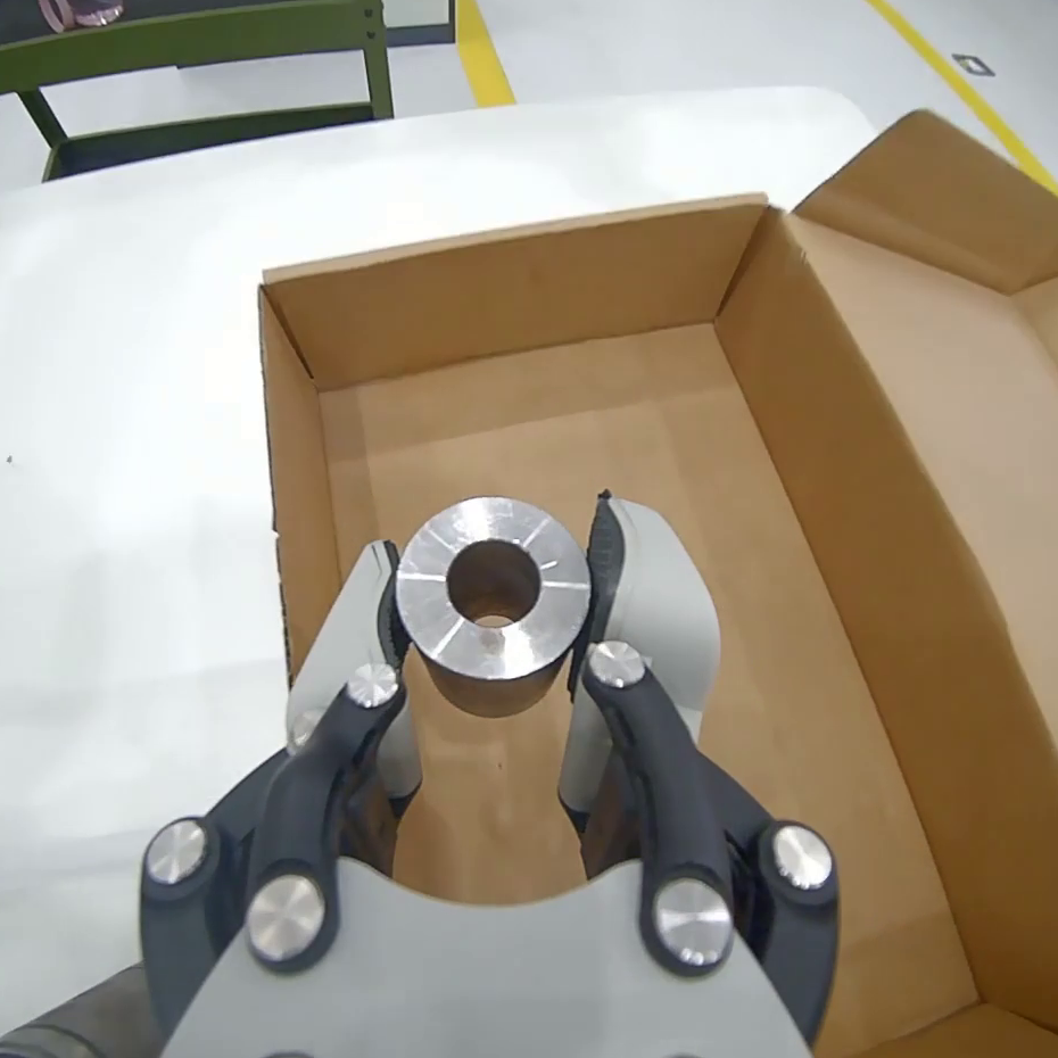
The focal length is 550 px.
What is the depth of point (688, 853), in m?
0.062
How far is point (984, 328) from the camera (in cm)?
24.5
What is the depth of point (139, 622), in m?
0.224
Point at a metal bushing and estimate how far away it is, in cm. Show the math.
Position in the image: (504, 643)
Endpoints: (403, 556), (570, 646)
Apparent size = √((570 − 403)² + (646 − 556)²) = 190 px
Actual size ≈ 3.8 cm
Depth = focal length × actual size ÷ apparent size = 550 × 3.8 ÷ 190 = 11.0 cm
